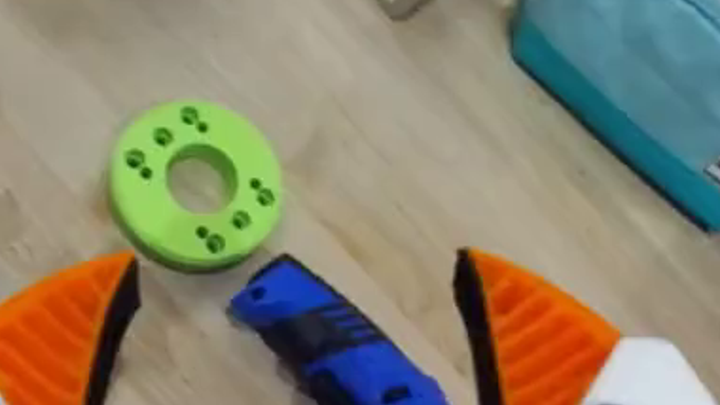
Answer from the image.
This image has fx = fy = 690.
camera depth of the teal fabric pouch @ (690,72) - 46.8 centimeters
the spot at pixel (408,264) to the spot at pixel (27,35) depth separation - 6.5 centimeters
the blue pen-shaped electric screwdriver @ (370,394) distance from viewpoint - 33.2 centimeters
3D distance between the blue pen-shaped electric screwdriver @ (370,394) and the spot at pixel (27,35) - 25.3 centimeters
